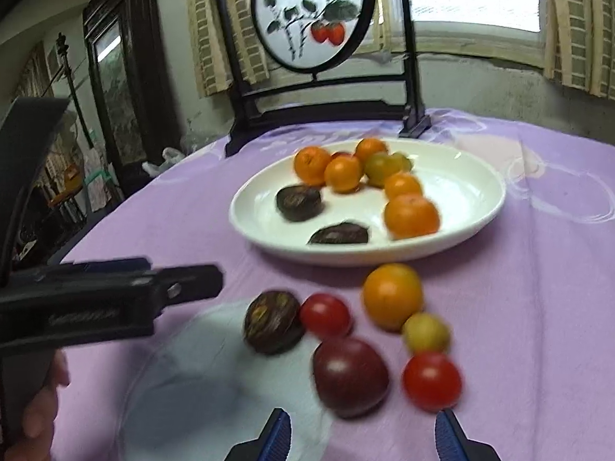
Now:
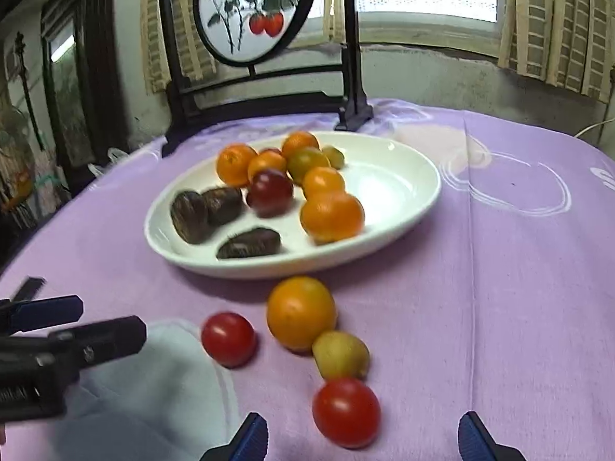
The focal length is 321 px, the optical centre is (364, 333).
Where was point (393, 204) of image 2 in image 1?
[463, 207]
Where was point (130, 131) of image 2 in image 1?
[182, 133]
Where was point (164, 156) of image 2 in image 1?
[228, 155]
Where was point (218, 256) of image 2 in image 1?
[311, 244]
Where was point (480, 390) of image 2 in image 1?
[544, 370]
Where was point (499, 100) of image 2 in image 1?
[545, 110]
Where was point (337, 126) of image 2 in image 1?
[400, 134]
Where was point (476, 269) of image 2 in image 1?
[537, 268]
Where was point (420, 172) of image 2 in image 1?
[485, 179]
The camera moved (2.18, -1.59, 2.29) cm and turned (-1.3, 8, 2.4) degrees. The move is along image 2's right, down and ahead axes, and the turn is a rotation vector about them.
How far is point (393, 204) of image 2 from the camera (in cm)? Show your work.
Same point in image 1: (463, 207)
Lens distortion: too large to triangulate
Estimated depth ~ 24.8 cm
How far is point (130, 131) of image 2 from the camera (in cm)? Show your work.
Same point in image 1: (182, 133)
Lens distortion: too large to triangulate
Estimated depth ~ 102.1 cm
